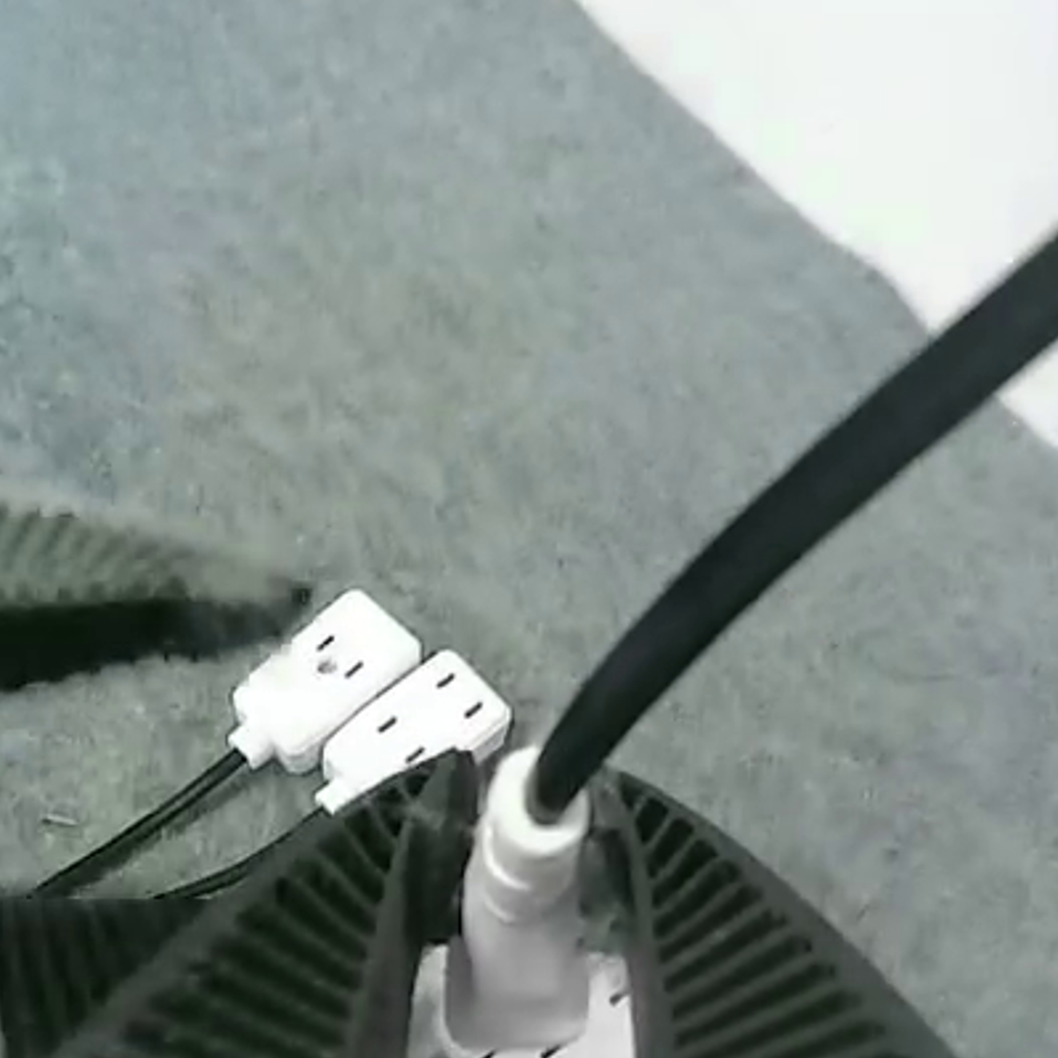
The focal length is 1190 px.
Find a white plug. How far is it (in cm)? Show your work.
Location: (356, 650)
Edges: (245, 756), (389, 615)
Apparent span = √((389 - 245)² + (756 - 615)²) = 202 px
Actual span ≈ 5.5 cm
Distance from the camera = focal length · actual span / apparent span = 1190 · 5.5 / 202 = 32.4 cm
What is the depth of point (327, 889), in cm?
10.1
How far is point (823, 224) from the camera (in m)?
0.529
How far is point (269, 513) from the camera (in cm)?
38.0
